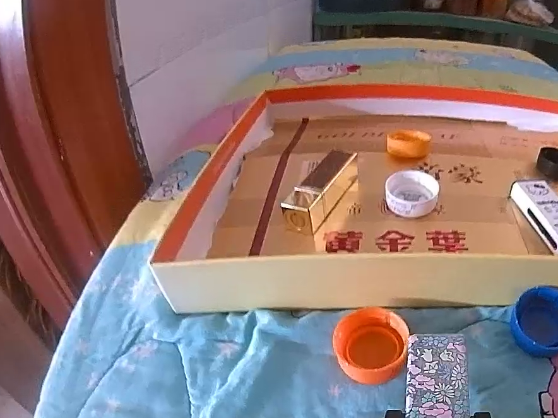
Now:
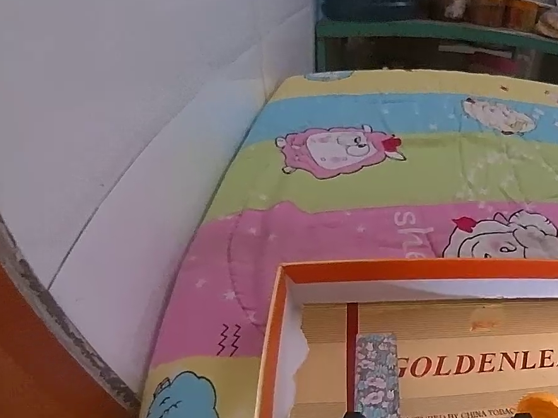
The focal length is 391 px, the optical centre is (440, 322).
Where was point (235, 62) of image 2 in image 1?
[247, 22]
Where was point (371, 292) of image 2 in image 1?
[318, 110]
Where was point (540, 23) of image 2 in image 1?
[510, 11]
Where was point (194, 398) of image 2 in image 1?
[195, 159]
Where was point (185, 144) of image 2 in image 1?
[211, 60]
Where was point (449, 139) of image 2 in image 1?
[397, 65]
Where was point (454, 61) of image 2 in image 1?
hidden
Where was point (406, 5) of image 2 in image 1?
out of view
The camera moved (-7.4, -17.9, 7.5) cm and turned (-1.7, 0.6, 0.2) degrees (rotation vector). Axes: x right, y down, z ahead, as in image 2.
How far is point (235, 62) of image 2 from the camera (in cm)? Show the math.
In image 1: (247, 22)
Lens distortion: too large to triangulate
Depth by eye ≈ 30.6 cm
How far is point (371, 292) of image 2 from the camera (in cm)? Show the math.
In image 1: (318, 110)
Lens distortion: too large to triangulate
Depth by eye ≈ 21.0 cm
